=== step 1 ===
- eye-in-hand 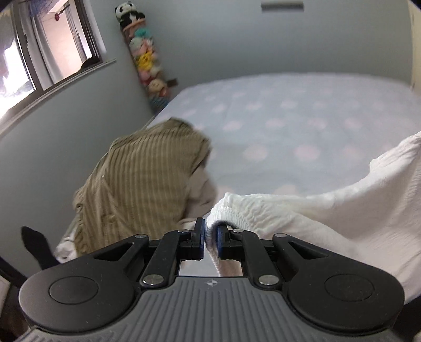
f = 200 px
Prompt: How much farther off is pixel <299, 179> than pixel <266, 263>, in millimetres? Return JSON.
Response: {"estimate_mm": 360}

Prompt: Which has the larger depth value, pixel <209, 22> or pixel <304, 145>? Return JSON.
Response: {"estimate": "pixel <209, 22>"}

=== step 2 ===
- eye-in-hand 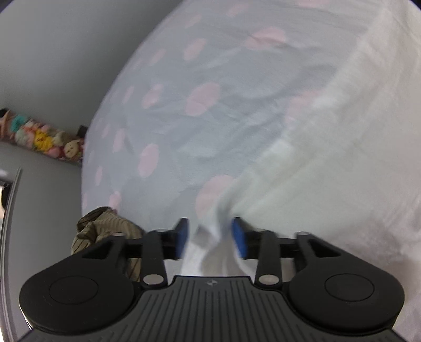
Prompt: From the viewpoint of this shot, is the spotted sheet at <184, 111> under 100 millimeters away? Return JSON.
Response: {"estimate": false}

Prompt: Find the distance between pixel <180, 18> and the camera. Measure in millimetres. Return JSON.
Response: {"estimate_mm": 503}

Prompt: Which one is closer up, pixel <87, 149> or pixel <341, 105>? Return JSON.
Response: {"estimate": "pixel <341, 105>"}

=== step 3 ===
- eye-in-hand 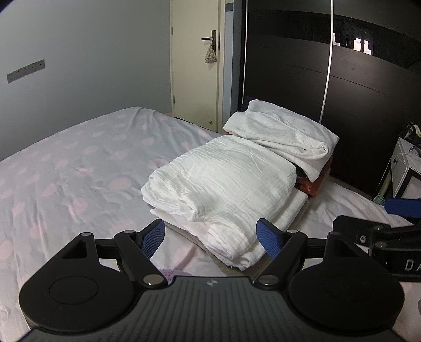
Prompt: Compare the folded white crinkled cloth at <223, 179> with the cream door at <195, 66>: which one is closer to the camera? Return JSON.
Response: {"estimate": "folded white crinkled cloth"}

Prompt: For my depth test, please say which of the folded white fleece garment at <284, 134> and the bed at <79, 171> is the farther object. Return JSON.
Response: {"estimate": "bed"}

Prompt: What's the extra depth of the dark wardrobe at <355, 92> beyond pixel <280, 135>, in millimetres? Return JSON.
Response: {"estimate_mm": 562}

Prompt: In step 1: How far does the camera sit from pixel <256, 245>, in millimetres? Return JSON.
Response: {"estimate_mm": 87}

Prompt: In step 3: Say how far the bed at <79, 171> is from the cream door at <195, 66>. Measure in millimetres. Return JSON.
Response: {"estimate_mm": 1652}

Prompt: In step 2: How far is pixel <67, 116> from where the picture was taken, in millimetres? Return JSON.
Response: {"estimate_mm": 1314}

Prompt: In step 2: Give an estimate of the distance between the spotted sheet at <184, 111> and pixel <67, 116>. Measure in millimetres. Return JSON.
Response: {"estimate_mm": 1635}

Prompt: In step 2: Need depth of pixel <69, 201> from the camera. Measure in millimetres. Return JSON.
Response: {"estimate_mm": 1212}

